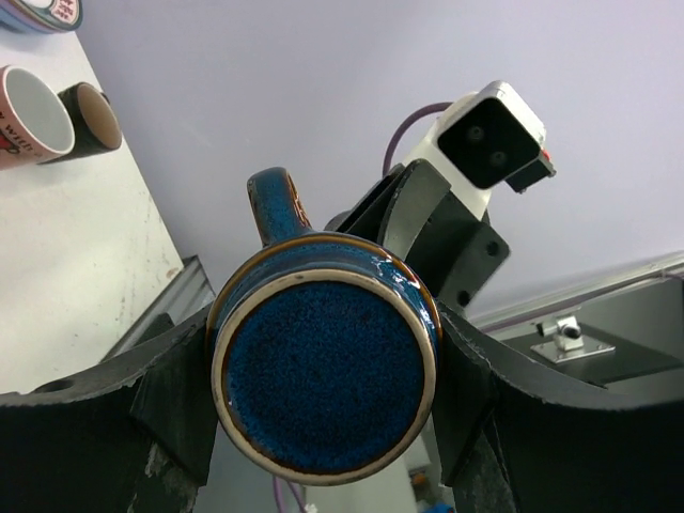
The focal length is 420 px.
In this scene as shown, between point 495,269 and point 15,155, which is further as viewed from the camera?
point 15,155

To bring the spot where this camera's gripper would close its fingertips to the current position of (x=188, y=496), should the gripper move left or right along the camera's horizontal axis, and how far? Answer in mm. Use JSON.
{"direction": "left", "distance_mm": 34}

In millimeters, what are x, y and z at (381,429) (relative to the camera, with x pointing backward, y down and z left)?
(-97, 39, -8)

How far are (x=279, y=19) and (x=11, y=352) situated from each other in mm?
568

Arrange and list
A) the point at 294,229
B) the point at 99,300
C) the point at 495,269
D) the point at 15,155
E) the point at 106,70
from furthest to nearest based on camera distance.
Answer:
the point at 106,70 > the point at 99,300 > the point at 15,155 > the point at 495,269 > the point at 294,229

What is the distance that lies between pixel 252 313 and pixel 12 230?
39.2 cm

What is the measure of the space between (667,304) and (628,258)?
13.7 centimetres

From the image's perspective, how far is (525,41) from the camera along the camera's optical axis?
0.654 meters

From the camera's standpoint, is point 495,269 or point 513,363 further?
point 495,269

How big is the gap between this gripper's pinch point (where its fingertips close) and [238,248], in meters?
0.633

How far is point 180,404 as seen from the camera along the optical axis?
0.102 metres

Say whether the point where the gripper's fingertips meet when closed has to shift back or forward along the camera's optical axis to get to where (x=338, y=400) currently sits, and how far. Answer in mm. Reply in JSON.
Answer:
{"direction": "back", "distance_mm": 53}

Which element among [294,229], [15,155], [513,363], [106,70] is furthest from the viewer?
[106,70]

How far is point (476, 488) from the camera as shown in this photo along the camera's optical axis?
0.096 m

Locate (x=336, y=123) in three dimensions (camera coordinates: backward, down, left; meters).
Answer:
(-0.690, -0.226, 0.021)

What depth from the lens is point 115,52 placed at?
63.4 cm

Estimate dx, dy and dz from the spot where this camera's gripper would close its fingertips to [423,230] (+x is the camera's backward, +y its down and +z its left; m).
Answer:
(-0.070, -0.040, -0.047)

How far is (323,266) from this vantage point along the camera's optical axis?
0.090 metres

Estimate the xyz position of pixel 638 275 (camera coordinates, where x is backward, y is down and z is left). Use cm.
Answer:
(-78.5, 2.9, -55.2)

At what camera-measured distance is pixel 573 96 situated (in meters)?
0.685

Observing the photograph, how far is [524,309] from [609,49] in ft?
1.508

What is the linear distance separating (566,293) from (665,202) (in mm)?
239

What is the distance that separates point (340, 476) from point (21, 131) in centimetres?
33.8

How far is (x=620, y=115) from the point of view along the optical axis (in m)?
0.699

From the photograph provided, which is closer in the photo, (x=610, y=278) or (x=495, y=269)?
(x=495, y=269)

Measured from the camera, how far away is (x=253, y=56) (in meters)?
0.654

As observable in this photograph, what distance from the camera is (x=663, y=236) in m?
0.779
